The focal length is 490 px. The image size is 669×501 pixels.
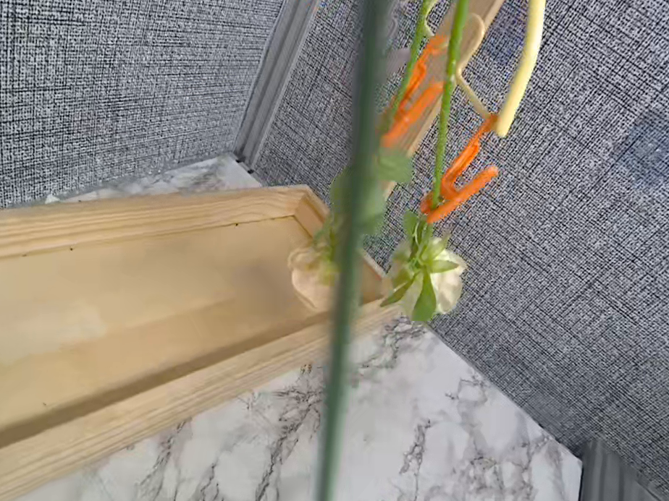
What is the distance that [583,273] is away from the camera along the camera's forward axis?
26.69 inches

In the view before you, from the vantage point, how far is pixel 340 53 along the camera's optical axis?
74.7 cm

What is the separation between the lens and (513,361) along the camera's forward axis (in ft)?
2.460

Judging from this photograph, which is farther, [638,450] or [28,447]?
[638,450]

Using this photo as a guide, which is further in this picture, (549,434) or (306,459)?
(549,434)

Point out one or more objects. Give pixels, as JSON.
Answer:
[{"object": "peach rose", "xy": [305, 283]}]

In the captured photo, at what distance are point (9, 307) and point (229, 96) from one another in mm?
461

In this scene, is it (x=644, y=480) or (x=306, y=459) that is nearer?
(x=306, y=459)

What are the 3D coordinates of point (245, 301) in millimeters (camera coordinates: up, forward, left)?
(-60, 568, 107)

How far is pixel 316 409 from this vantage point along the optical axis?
1.676 feet

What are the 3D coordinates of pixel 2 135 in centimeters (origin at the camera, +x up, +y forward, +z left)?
(11.0, 48.8, 34.5)

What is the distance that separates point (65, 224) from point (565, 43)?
604 mm

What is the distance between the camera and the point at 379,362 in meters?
0.615

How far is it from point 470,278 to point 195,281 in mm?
415

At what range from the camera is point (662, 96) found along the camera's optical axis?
0.598 metres

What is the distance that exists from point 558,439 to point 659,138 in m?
0.419

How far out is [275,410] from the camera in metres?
0.485

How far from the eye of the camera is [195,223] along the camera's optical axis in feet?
2.002
